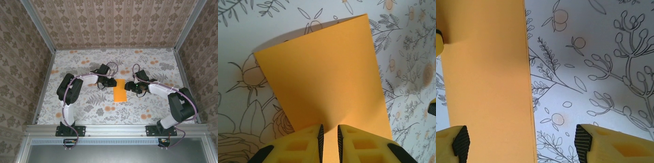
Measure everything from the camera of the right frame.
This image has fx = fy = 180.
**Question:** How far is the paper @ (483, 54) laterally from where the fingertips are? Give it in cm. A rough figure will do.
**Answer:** 3 cm to the left.

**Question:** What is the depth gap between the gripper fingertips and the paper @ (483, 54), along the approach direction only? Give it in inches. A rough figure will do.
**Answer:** Roughly 3 in.

